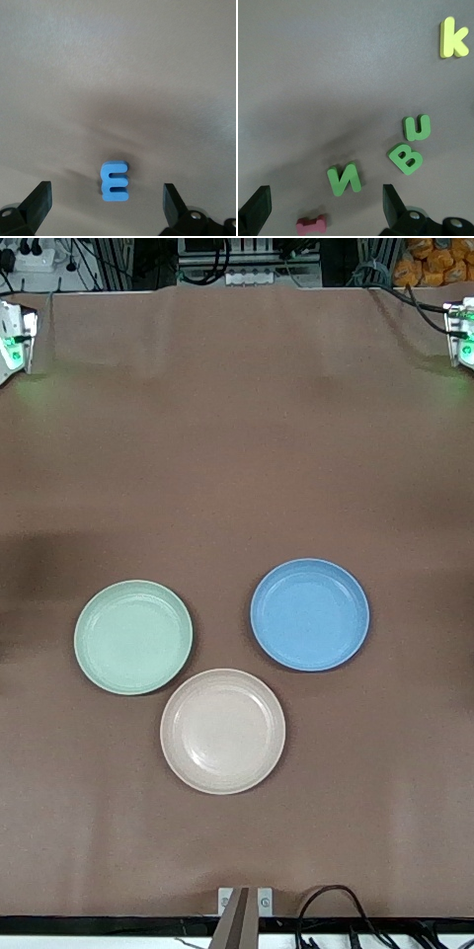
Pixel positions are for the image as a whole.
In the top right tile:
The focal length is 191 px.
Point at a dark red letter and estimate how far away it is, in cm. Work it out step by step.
Pixel: (311, 224)
Endpoints: (296, 227), (326, 222)
Span in pixels = √((326 − 296)² + (227 − 222)²) = 30 px
Physical span ≈ 3.4 cm
Depth = focal length × physical span ÷ span in pixels = 191 × 3.4 ÷ 30 = 21.6 cm
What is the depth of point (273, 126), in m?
0.19
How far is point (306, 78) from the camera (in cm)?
18.4
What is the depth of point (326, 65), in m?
0.18
